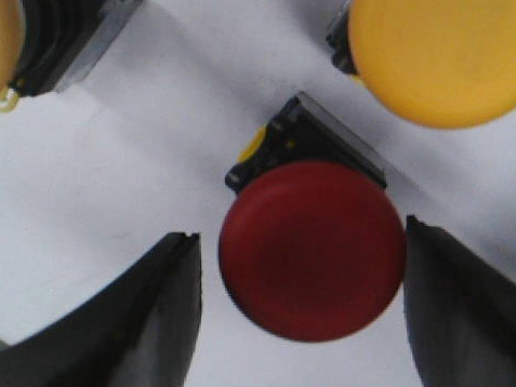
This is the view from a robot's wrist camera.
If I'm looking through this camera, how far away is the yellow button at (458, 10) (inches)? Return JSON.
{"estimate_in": 3.7}
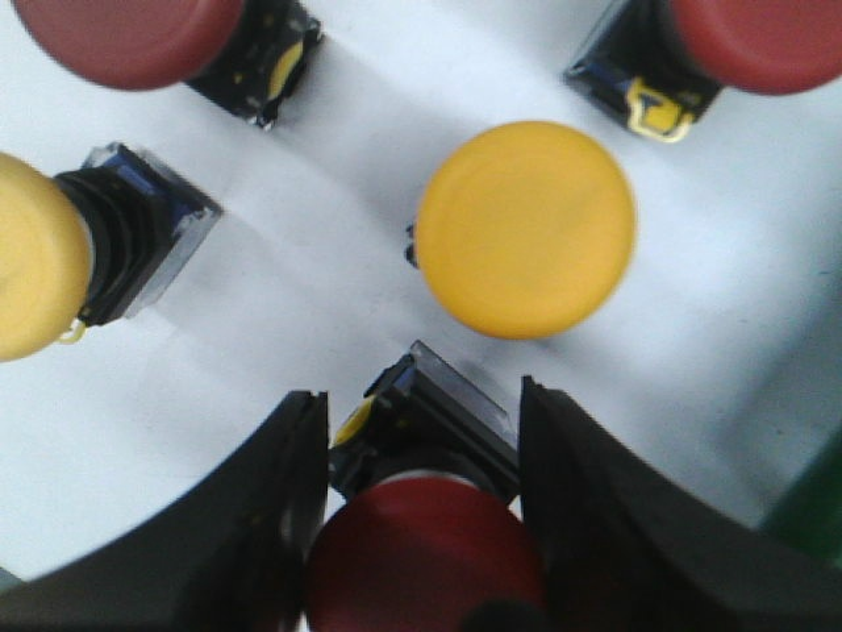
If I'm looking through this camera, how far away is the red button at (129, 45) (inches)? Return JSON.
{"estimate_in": 4.1}
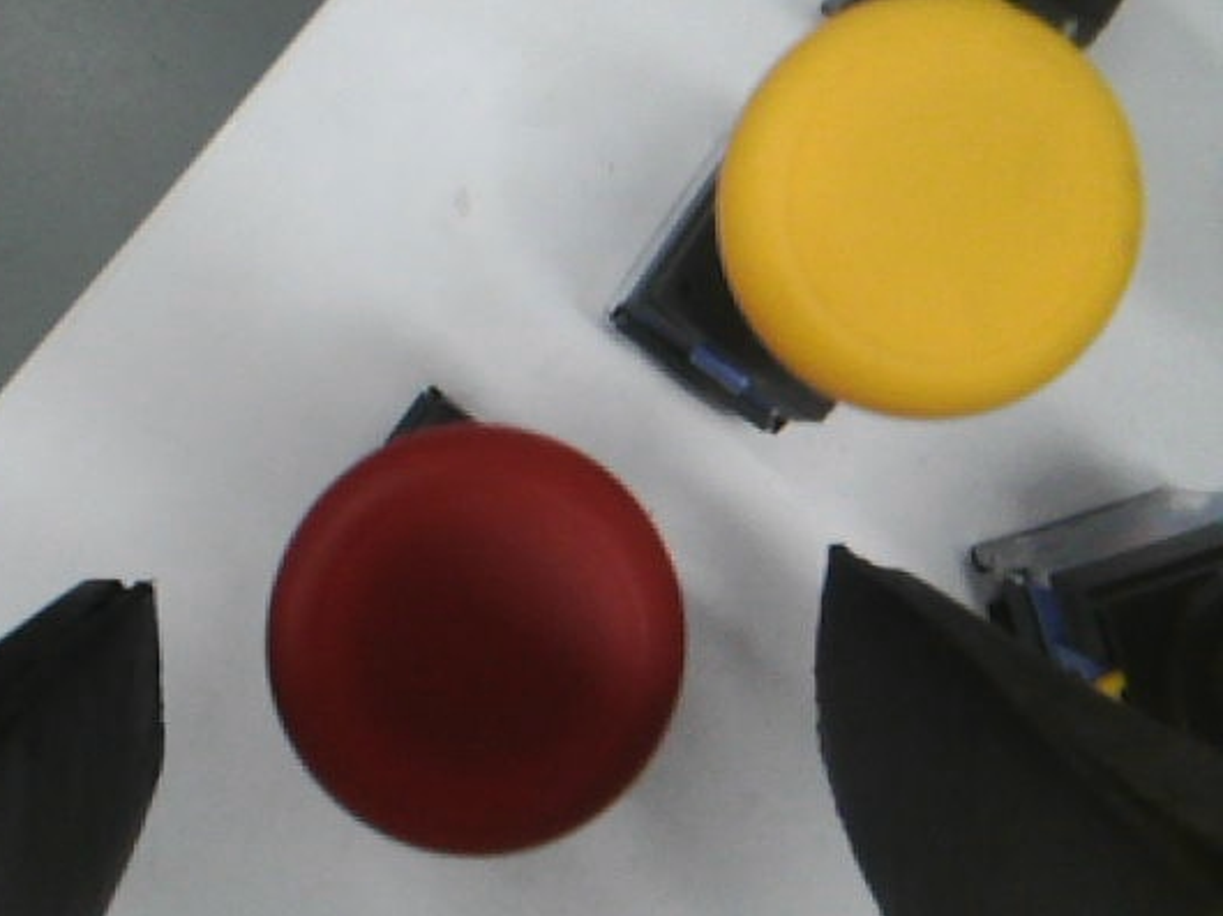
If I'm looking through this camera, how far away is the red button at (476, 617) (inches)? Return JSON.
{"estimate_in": 4.0}
